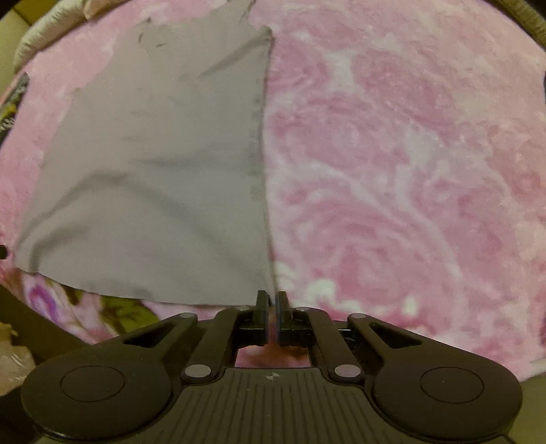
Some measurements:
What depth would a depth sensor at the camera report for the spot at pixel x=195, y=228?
20.7 cm.

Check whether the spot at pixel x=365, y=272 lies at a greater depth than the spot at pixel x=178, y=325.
Yep.

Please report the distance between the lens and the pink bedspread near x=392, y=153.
20.0 cm.

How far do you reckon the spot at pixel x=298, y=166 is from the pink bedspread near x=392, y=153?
8.7 cm.

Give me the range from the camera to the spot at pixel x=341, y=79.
22.9 cm.

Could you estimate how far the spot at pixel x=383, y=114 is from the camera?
21.1 cm.

